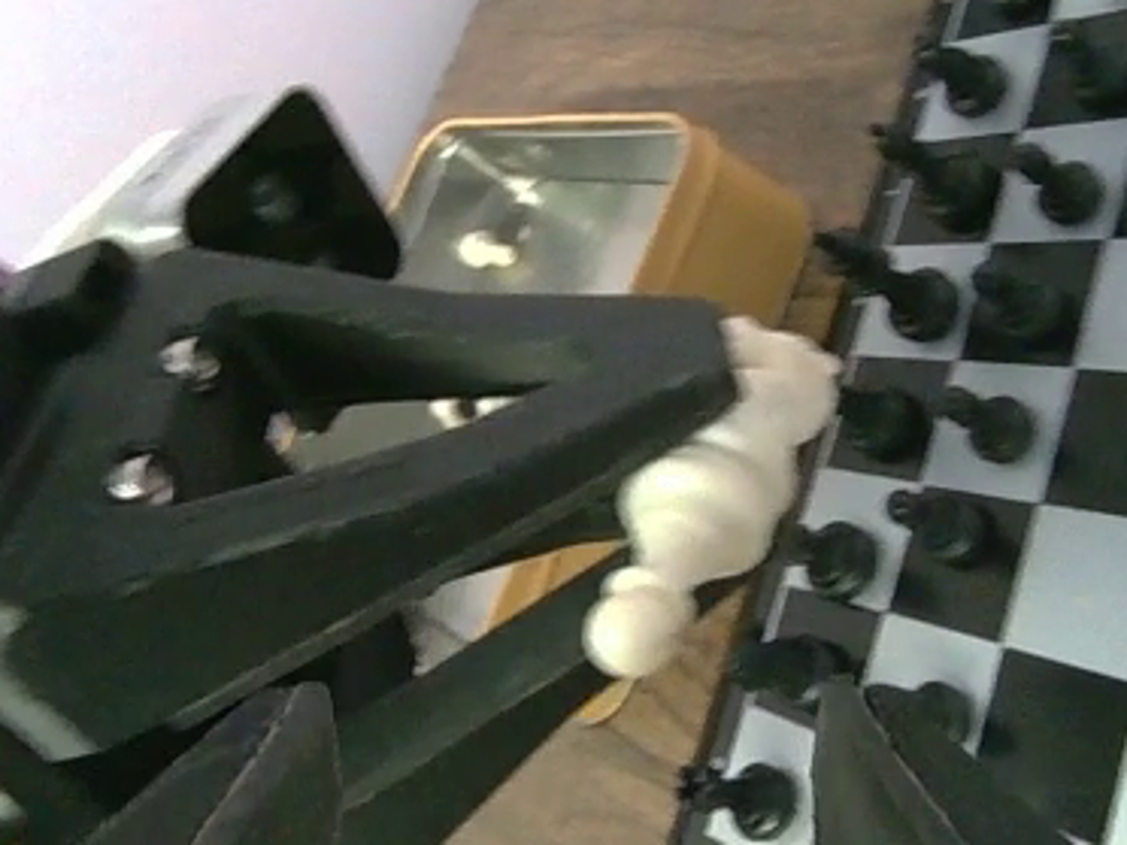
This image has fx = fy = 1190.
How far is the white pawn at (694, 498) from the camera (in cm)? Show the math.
Physical size ≈ 1.6 cm
Edge pixels: (643, 467), (769, 545)
Apparent size = √((769 − 643)² + (545 − 467)²) = 148 px
Depth = focal length × physical size / apparent size = 1190 × 1.6 / 148 = 12.9 cm
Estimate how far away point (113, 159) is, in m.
0.633
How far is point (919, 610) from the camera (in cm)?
26.9
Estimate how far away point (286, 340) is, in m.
0.154
